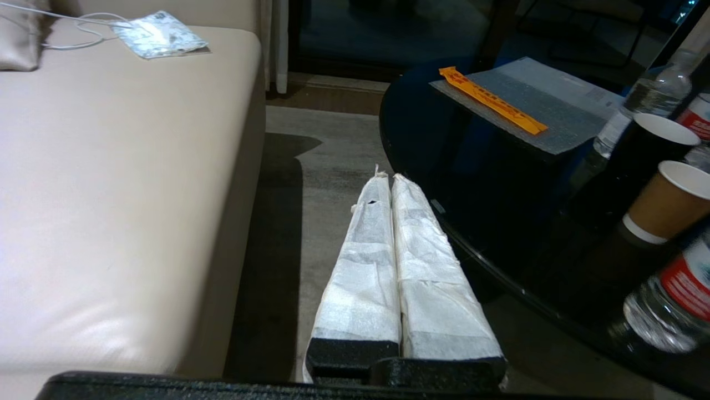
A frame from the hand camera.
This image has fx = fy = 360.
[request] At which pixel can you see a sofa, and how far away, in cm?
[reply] (x=127, y=184), 44 cm
